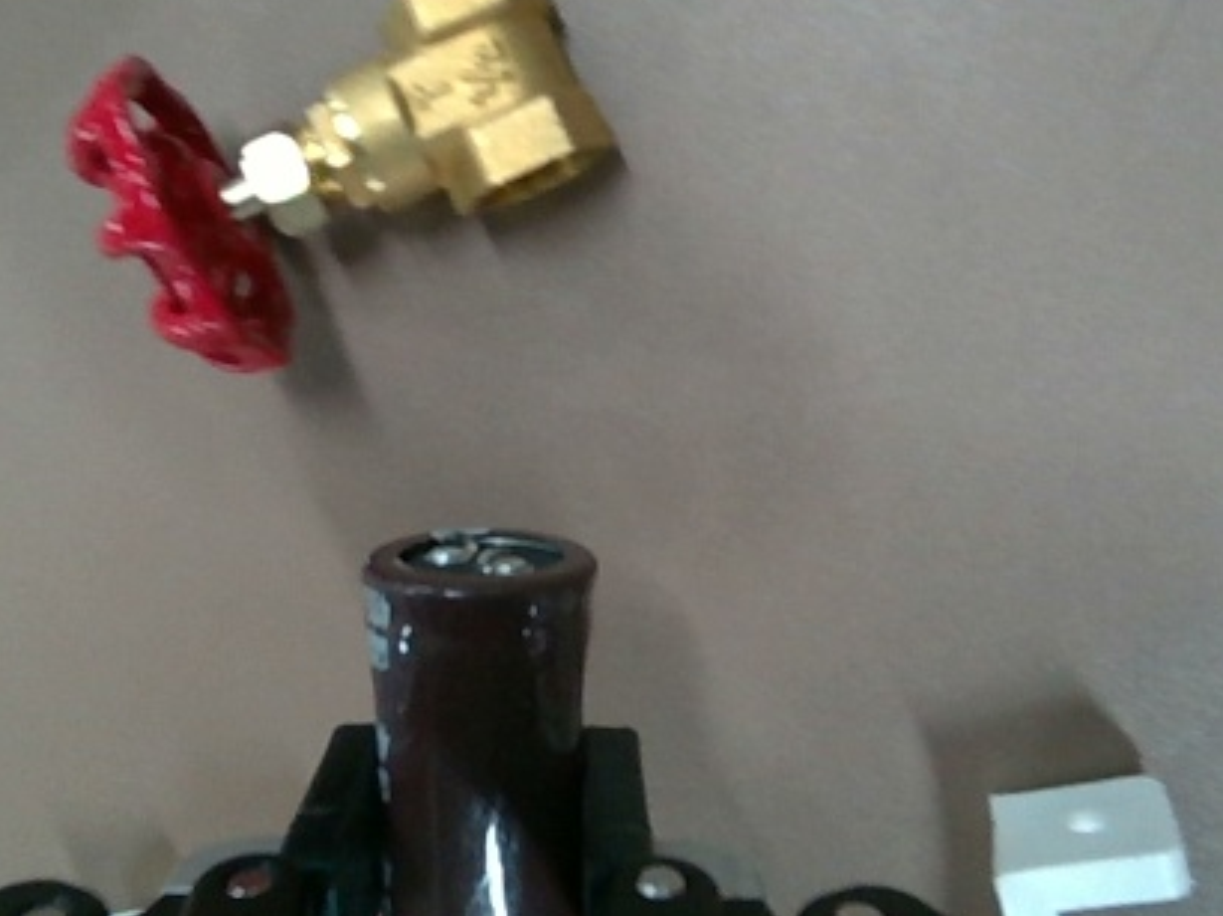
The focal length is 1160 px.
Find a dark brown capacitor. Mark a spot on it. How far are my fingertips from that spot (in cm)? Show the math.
Where the fingertips would meet: pixel (482, 834), depth ≈ 16.4 cm
Dark brown capacitor: pixel (472, 819), depth ≈ 13.6 cm
Forward = object depth - fingertip depth = 13.6 - 16.4 = -2.8 cm
Right of the fingertips ≈ 0.1 cm
Down from the fingertips ≈ -1.3 cm
Straight-line distance = sqrt(forward^2 + right^2 + down^2) = sqrt((-2.8)^2 + 0.1^2 + (-1.3)^2) = 3.1 cm
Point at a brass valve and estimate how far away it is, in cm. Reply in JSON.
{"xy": [398, 147], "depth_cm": 17.3}
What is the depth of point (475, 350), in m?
0.201
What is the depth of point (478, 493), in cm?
20.4
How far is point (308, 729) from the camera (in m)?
0.219
